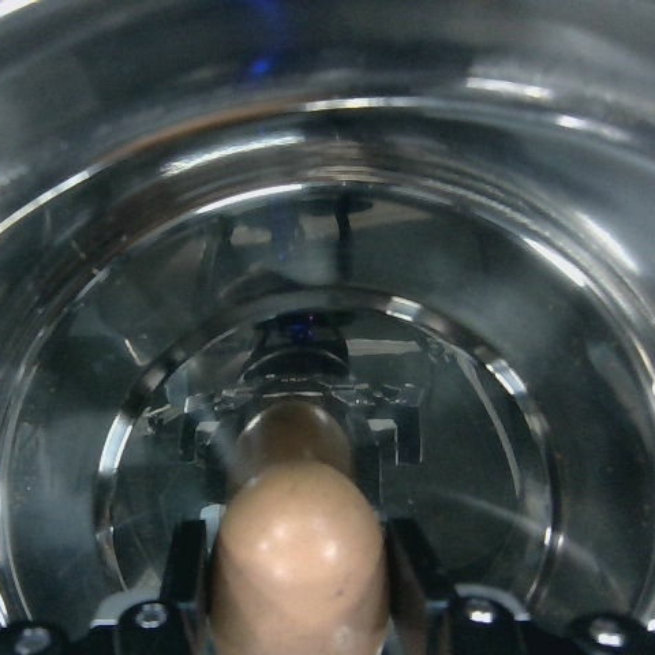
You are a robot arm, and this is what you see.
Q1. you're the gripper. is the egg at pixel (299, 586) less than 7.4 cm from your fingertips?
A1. Yes

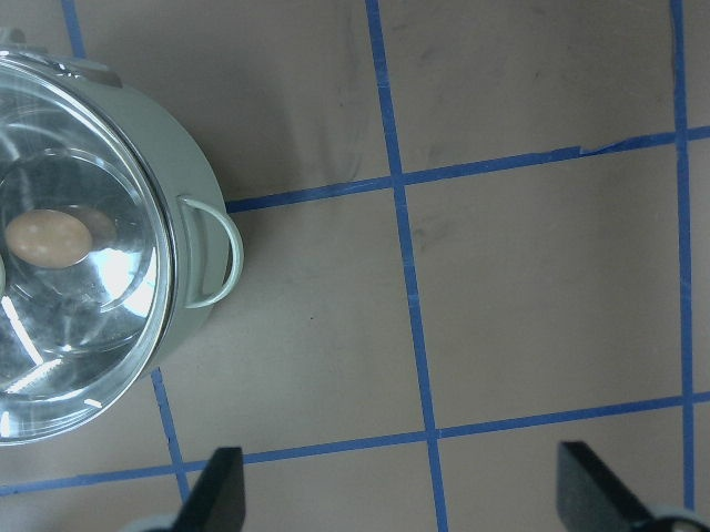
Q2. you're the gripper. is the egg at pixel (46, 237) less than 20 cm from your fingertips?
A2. No

